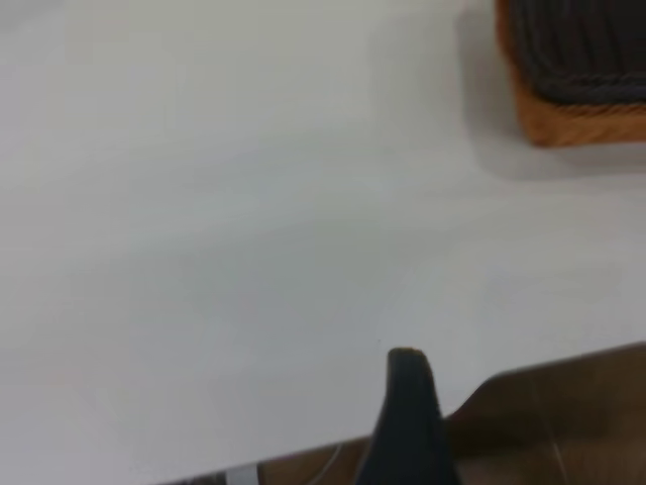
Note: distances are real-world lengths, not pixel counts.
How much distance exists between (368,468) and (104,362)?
474 mm

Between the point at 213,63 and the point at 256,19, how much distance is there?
2.68 inches

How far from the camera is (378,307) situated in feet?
1.721

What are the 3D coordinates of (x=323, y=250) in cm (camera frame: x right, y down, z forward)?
(-0.6, 0.0, 54.6)

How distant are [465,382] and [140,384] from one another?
0.263 meters

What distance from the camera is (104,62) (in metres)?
0.630

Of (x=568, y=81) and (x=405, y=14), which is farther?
(x=405, y=14)

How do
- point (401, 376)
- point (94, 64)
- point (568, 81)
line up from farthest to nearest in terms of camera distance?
1. point (94, 64)
2. point (568, 81)
3. point (401, 376)

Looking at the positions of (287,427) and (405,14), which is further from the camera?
(405,14)

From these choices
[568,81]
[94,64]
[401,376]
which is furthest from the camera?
[94,64]

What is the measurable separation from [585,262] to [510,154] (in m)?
0.120

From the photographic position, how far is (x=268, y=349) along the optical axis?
51.4cm

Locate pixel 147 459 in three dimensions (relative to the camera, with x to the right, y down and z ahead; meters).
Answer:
(-0.141, 0.162, 0.484)

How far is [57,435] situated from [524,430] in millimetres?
1019

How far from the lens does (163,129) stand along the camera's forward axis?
0.598 meters

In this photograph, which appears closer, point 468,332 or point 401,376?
point 401,376

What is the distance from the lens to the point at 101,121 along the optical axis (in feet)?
1.981

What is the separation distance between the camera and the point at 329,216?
55.8 centimetres

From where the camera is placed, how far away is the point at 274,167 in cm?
57.9

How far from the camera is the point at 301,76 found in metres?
0.617

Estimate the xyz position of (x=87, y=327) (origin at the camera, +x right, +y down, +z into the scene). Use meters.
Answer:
(-0.205, 0.066, 0.526)

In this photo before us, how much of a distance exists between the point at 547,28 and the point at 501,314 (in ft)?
0.759

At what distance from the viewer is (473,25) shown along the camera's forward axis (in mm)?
633
